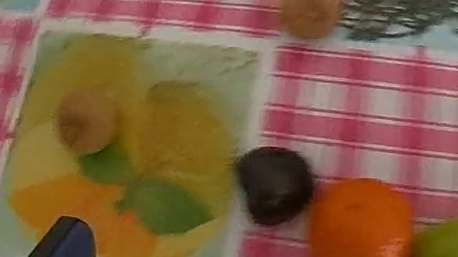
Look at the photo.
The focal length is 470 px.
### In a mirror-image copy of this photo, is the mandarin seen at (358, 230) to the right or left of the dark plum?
left

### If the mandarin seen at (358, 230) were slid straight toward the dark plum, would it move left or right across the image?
left

